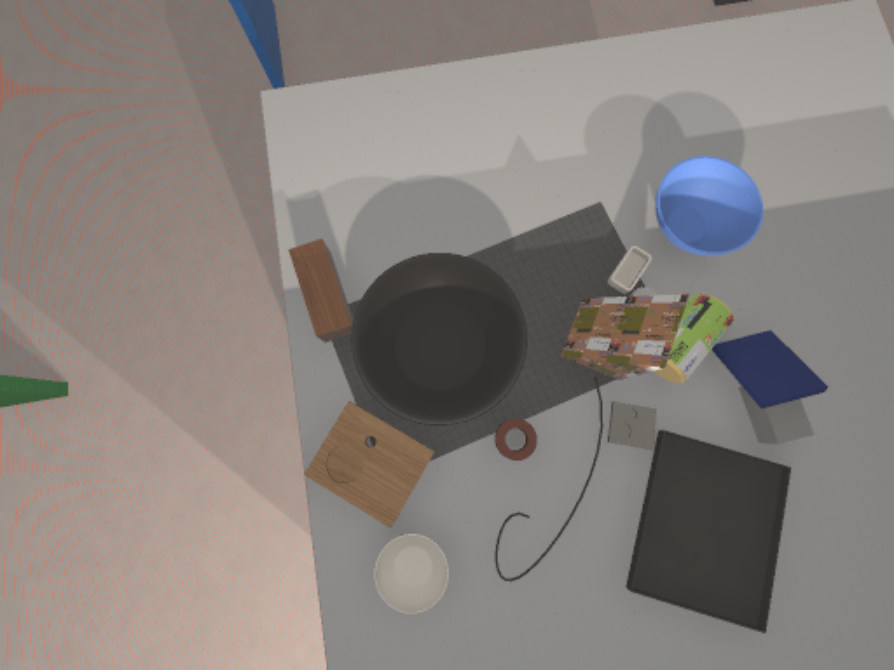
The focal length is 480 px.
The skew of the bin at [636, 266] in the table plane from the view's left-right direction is 55 deg.
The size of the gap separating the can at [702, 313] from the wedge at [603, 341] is 1.2 cm.
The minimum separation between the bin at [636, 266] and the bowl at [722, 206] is 3.3 cm.
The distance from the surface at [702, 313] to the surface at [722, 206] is 19.3 cm.
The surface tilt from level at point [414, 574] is 0 deg.
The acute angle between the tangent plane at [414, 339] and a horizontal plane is 0 deg.
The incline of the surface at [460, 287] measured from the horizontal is 51 deg.
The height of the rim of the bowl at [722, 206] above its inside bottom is 6.9 cm.
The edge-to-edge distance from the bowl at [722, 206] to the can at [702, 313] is 5.4 cm.
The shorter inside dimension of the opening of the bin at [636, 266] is 2.9 cm.
